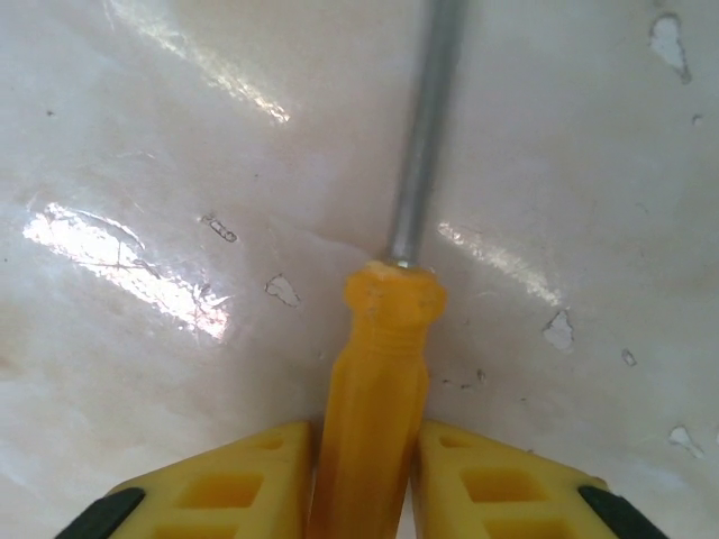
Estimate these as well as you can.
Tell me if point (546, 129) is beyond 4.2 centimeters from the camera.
yes
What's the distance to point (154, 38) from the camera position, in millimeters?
That's 75 millimeters.
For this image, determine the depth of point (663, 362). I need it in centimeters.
Point (663, 362) sits about 9.0 centimeters away.
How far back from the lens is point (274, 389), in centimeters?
Somewhere near 9.1 centimeters.
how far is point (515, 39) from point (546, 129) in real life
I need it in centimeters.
Around 1.6 centimeters, point to point.
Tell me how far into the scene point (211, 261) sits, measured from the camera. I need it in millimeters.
84 millimeters, roughly.
